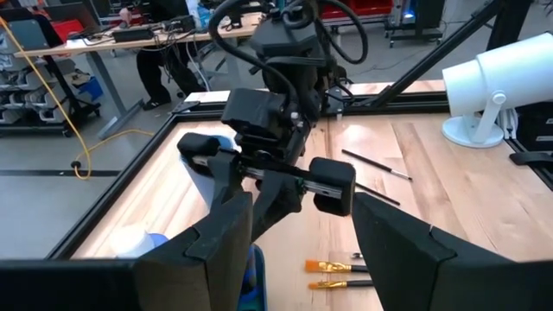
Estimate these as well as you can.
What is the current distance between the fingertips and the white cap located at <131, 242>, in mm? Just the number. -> 175
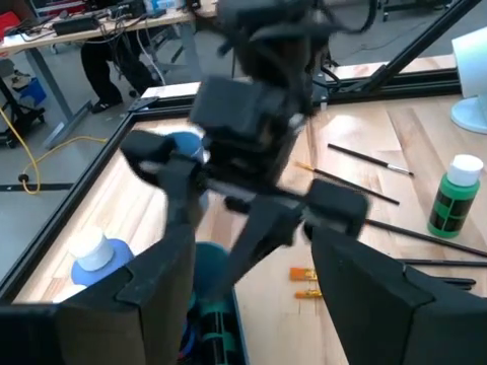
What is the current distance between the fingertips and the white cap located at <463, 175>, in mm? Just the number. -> 317
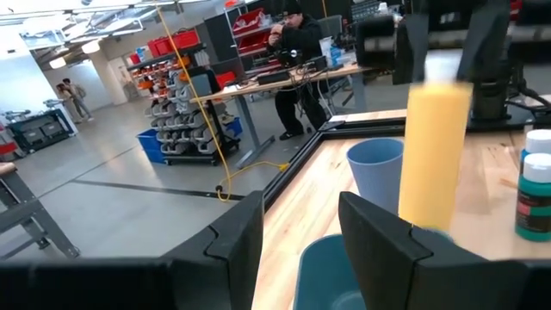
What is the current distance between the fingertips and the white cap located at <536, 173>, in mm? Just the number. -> 318
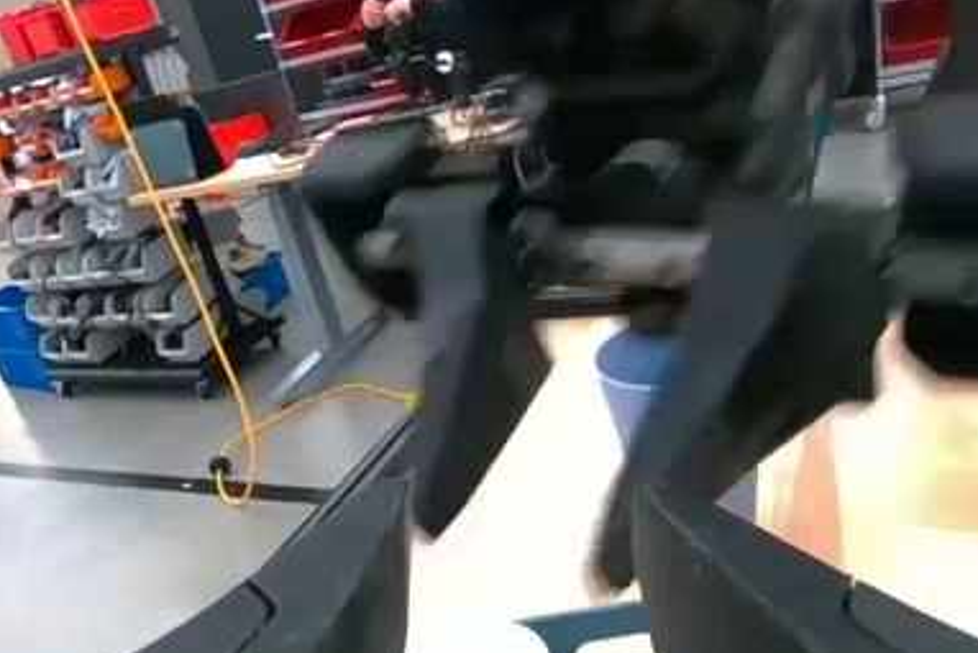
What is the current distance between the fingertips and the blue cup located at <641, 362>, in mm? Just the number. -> 327
